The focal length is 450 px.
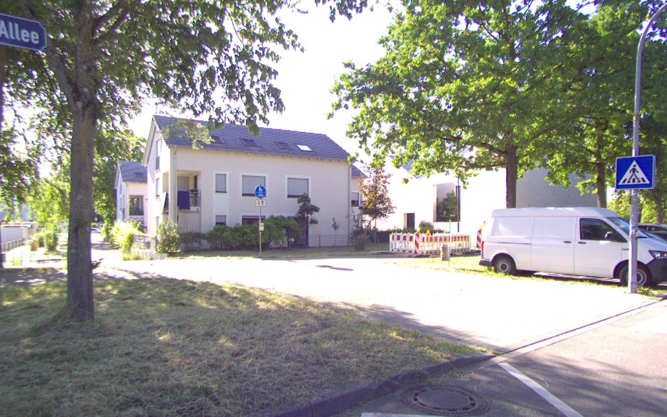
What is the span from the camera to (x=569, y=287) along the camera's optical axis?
1138 centimetres

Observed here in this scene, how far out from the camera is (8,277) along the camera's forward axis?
11.5 m

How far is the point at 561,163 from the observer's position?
26.0 meters

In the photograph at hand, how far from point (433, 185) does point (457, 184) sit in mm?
3772

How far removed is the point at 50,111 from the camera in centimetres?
1642

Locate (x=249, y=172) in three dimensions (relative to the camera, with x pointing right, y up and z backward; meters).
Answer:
(-6.19, 2.54, -33.10)

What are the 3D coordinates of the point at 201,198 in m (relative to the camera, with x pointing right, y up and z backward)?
(-9.28, 0.67, -31.22)

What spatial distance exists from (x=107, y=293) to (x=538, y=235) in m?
11.8

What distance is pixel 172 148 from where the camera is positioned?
99.2 feet

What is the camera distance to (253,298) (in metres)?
8.44

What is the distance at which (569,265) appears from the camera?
13.1m

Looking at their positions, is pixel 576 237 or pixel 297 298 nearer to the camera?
pixel 297 298

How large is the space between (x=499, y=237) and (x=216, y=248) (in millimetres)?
19219

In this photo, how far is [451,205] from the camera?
2073 inches

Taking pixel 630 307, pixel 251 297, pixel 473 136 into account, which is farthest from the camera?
pixel 473 136

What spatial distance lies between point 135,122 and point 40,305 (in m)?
14.7

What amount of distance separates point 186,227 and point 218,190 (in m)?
3.40

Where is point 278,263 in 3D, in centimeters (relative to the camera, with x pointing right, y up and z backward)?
(-206, -198, -1684)

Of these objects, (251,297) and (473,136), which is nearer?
(251,297)

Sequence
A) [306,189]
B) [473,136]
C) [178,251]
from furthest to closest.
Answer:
[306,189] → [178,251] → [473,136]

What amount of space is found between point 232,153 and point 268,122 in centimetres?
2607

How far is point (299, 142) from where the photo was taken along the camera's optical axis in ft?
122

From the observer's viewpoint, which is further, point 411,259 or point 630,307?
point 411,259
